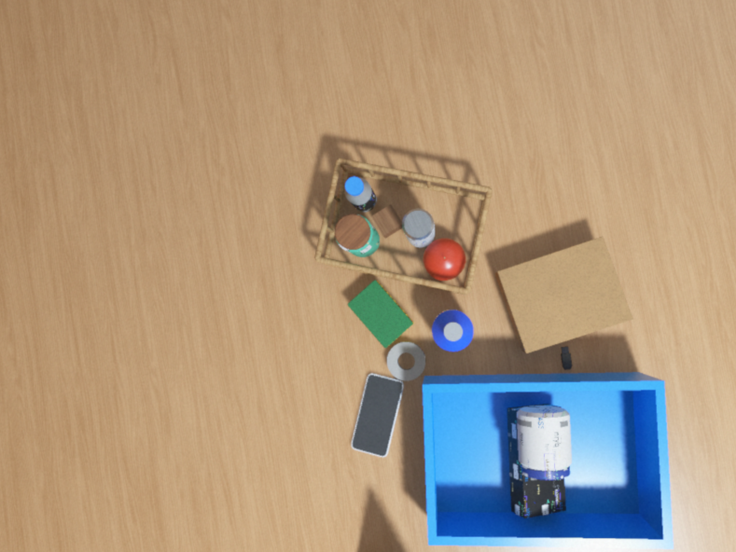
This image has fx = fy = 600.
Distance of the plug at (x=565, y=358) relative to the box at (x=563, y=296)?
(A) 1.0 in
(B) 2.9 in
(C) 4.8 in
(D) 1.7 in
(C)

Estimate the distance between the camera and the box at (x=563, y=296).
(A) 14.3 in
(B) 40.4 in
(C) 8.6 in
(D) 24.1 in
(B)

What is the Euclidean distance between the sponge at (x=381, y=313) and the point at (x=487, y=495)?
(A) 7.3 in
(B) 15.0 in
(B)

Tell me the distance from the viewpoint to the plug at (x=565, y=358).
(A) 42.0 in
(B) 25.9 in
(C) 16.0 in
(A)

Need the farther of the point at (x=167, y=209) and the bottle at (x=452, y=330) from the camera.
(A) the point at (x=167, y=209)
(B) the bottle at (x=452, y=330)
(A)

